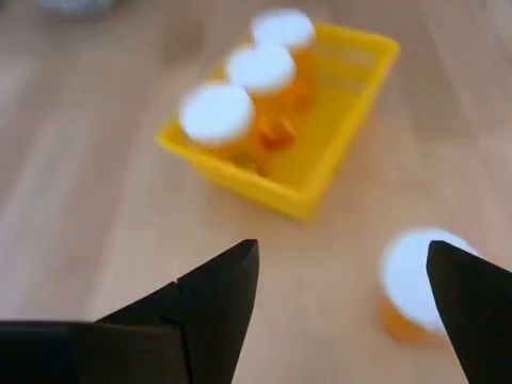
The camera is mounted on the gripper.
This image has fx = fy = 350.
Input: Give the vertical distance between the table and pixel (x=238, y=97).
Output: 7.4 centimeters.
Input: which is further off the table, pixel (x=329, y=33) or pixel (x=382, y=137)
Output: Pixel (x=329, y=33).
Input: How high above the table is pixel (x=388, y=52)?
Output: 5.3 centimeters.
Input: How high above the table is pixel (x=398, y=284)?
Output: 6.0 centimeters.
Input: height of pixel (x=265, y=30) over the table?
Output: 6.9 centimeters.
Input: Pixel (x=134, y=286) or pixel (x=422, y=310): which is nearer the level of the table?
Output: Pixel (x=134, y=286).
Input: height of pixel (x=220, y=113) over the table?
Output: 7.3 centimeters.
